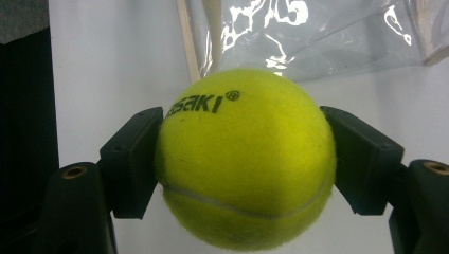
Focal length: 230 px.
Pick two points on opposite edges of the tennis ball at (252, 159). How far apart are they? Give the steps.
Real size ≈ 6.2 cm
Endpoints: (156, 159), (335, 159)
Size in the image = 335 − 156 = 179 px
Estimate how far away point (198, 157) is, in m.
0.071
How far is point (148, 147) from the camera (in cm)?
8.2
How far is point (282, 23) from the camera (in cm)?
24.7
